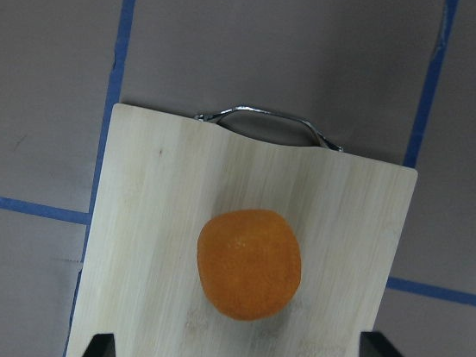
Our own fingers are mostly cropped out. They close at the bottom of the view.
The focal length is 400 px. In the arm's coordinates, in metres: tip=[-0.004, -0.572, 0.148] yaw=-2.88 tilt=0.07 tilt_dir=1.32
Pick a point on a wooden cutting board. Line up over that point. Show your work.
Wooden cutting board: at (176, 171)
Where the gripper would land: (227, 277)
Offset right in the picture ≈ -0.035 m
Offset up in the picture ≈ 0.057 m
Picture right, in the arm's axes = (cos(yaw), sin(yaw)) = (cos(-2.88), sin(-2.88)) = (-0.966, -0.259)
Picture up, in the arm's axes = (-sin(yaw), cos(yaw)) = (0.259, -0.966)
Move = offset right · picture right + offset up · picture up = -0.035 · (-0.966, -0.259) + 0.057 · (0.259, -0.966) = (0.049, -0.046) m
New position = tip + move = (-0.004, -0.572) + (0.049, -0.046) = (0.045, -0.618) m
Distance to move = √(0.049² + (-0.046)²) = 0.067 m
Lined up to begin with (within 0.02 m)? 0.067 ≥ 0.02, so no
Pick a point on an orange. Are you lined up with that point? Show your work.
Orange: at (248, 259)
Where the gripper would land: (227, 277)
Offset right in the picture ≈ 0.012 m
Offset up in the picture ≈ 0.010 m
Picture right, in the arm's axes = (cos(yaw), sin(yaw)) = (cos(-2.88), sin(-2.88)) = (-0.966, -0.259)
Picture up, in the arm's axes = (-sin(yaw), cos(yaw)) = (0.259, -0.966)
Move = offset right · picture right + offset up · picture up = 0.012 · (-0.966, -0.259) + 0.010 · (0.259, -0.966) = (-0.009, -0.013) m
New position = tip + move = (-0.004, -0.572) + (-0.009, -0.013) = (-0.013, -0.585) m
Distance to move = √((-0.009)² + (-0.013)²) = 0.016 m
Lined up (within 0.02 m)? 0.016 < 0.02, so yes
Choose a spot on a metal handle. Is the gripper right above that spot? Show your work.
Metal handle: at (214, 117)
Where the gripper would land: (227, 277)
Offset right in the picture ≈ -0.008 m
Offset up in the picture ≈ 0.094 m
Picture right, in the arm's axes = (cos(yaw), sin(yaw)) = (cos(-2.88), sin(-2.88)) = (-0.966, -0.259)
Picture up, in the arm's axes = (-sin(yaw), cos(yaw)) = (0.259, -0.966)
Move = offset right · picture right + offset up · picture up = -0.008 · (-0.966, -0.259) + 0.094 · (0.259, -0.966) = (0.032, -0.089) m
New position = tip + move = (-0.004, -0.572) + (0.032, -0.089) = (0.028, -0.661) m
Distance to move = √(0.032² + (-0.089)²) = 0.095 m
Lined up (within 0.02 m)? 0.095 ≥ 0.02, so no
